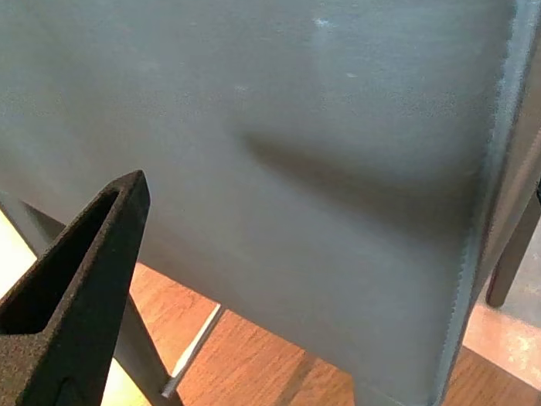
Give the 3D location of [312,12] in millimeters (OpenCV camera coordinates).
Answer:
(10, -44, 114)

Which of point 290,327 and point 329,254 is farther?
point 290,327

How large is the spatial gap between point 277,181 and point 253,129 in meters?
0.021

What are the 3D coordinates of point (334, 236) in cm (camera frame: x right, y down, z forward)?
(2.2, 1.1, 17.1)

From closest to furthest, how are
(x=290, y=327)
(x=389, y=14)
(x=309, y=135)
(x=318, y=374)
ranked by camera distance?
(x=389, y=14) → (x=309, y=135) → (x=290, y=327) → (x=318, y=374)

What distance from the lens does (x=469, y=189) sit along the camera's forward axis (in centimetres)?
12.2

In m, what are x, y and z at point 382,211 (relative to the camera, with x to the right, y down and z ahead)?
(0.034, 0.003, 0.147)

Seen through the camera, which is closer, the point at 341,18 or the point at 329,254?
the point at 341,18

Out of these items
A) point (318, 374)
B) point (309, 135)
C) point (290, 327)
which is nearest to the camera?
point (309, 135)

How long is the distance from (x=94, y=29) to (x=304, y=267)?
0.114m

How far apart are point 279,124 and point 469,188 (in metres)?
0.058

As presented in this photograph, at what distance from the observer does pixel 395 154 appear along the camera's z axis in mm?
129

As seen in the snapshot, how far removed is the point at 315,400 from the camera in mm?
745

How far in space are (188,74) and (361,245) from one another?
0.078 metres

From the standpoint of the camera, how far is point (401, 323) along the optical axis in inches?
7.29

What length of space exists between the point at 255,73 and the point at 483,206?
0.071 meters

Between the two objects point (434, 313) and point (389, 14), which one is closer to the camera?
point (389, 14)

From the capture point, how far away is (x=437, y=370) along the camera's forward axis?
0.197 metres

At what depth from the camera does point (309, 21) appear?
0.117 metres

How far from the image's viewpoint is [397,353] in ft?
0.663

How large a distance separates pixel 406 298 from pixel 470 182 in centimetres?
6.4

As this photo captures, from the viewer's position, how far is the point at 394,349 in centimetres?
20.2

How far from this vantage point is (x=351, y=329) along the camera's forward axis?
0.213 meters
